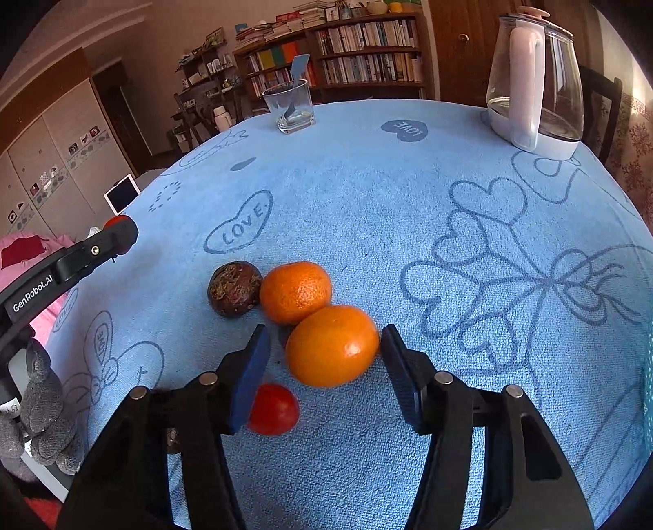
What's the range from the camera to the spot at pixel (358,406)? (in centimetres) 10.7 cm.
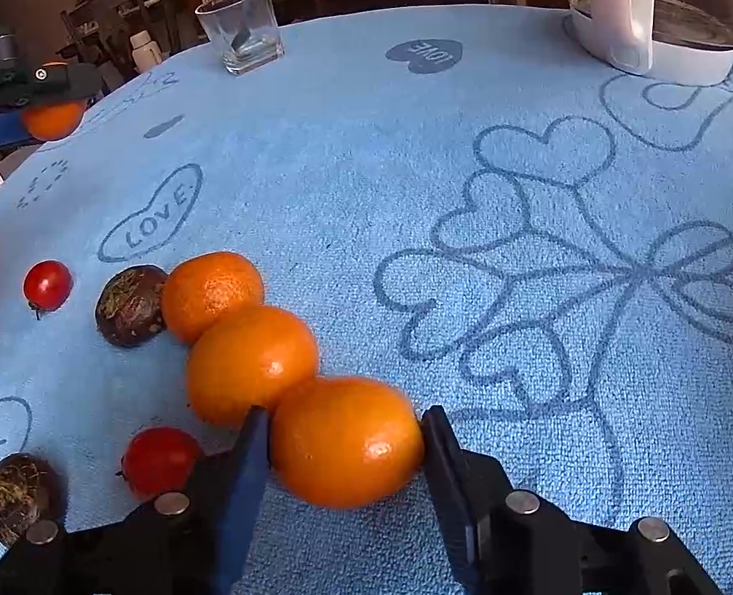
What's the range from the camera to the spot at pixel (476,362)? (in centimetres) 14.1 cm.
